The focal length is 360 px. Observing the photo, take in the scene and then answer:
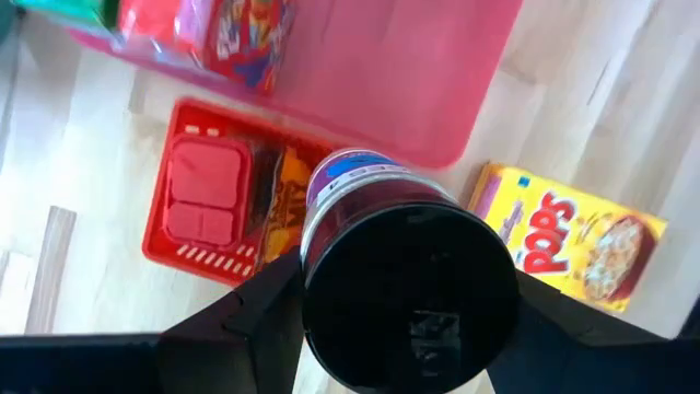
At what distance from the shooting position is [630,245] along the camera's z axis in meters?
0.244

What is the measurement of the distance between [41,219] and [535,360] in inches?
14.74

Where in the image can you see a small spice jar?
(377, 203)

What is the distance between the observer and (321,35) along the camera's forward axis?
0.267 m

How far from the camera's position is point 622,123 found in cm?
27.2

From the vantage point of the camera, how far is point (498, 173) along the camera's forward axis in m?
0.242

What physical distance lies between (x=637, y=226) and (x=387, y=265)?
0.824 feet

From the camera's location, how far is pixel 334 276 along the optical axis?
7.6 cm

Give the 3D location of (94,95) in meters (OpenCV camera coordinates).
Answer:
(-0.204, -0.083, 0.277)

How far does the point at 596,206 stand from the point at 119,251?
371 mm

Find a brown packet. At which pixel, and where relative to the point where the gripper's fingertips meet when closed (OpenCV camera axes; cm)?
(283, 190), offset (-5.3, -2.5, 11.3)

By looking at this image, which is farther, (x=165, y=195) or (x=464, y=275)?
(x=165, y=195)

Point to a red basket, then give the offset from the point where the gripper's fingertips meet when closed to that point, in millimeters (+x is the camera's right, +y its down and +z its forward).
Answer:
(184, 258), offset (-126, 21, 133)

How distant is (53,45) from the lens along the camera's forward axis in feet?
0.891

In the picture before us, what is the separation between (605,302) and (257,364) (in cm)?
27.6

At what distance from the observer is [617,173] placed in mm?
278

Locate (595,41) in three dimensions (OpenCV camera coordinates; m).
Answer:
(0.182, -0.120, 0.263)

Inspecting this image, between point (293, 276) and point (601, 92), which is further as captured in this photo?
point (601, 92)

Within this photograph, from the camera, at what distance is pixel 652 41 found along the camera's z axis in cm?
26.2

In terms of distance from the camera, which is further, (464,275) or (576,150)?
(576,150)
